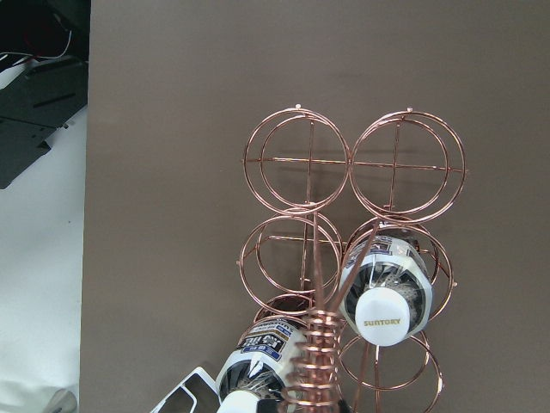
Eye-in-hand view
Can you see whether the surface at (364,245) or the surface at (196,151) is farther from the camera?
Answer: The surface at (196,151), by depth.
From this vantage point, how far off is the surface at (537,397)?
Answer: Looks like 433 mm.
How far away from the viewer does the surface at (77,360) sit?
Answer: Around 606 mm.
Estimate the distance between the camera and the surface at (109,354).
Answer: 491 mm.
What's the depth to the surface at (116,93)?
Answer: 472 mm from the camera.
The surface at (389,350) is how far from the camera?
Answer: It's about 450 mm away.
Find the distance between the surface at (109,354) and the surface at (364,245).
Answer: Straight line: 357 mm.
